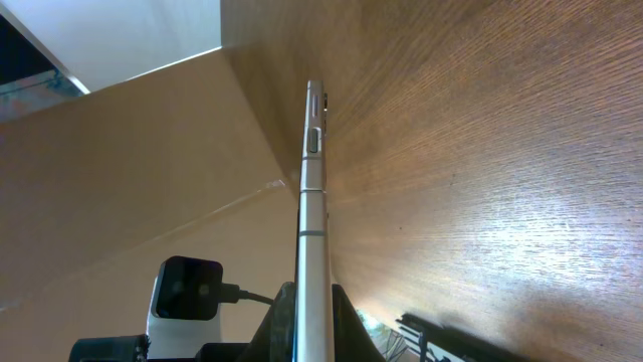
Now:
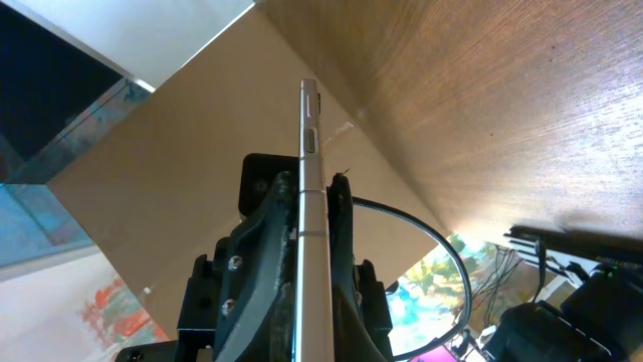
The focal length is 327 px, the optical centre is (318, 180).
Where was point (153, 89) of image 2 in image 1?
[87, 91]
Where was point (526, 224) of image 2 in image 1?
[416, 314]
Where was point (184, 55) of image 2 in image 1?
[134, 70]
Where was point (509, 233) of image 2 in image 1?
[401, 320]
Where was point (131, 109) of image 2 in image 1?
[54, 102]
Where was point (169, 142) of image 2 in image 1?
[87, 149]
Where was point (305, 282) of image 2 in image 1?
moved
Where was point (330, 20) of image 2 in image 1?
[287, 88]
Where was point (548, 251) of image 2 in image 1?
[428, 343]
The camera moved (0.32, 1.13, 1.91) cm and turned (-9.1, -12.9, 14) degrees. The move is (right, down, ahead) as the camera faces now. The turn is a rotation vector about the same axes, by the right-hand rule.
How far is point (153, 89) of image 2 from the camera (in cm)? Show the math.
In image 1: (87, 91)
Lens distortion: small
With the camera's turn undone = (87, 91) rotated by (9.1, 12.9, -14) degrees = (158, 94)
Shift in x = 158 - 153 = 5 px, too small to triangulate
Depth ≈ 89.5 cm
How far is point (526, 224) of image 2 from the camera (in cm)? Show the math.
In image 1: (416, 314)
Lens distortion: small
With the camera's turn undone = (416, 314) rotated by (9.1, 12.9, -14) degrees = (522, 230)
Shift in y = 230 - 224 = 6 px, too small to triangulate
Depth ≈ 47.6 cm
